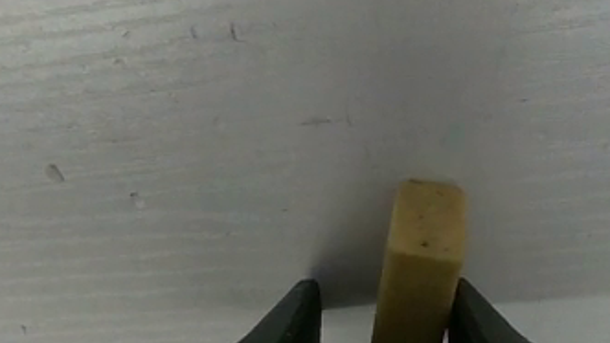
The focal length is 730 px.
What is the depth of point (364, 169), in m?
0.133
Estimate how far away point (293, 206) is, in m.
0.138
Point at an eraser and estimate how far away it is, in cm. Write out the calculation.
Pixel: (421, 265)
Endpoints: (380, 276), (454, 289)
Size in the image = √((454 − 380)² + (289 − 276)²) = 75 px
True size ≈ 1.3 cm
Depth = focal length × true size / size in the image = 730 × 1.3 / 75 = 12.7 cm
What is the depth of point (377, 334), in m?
0.130
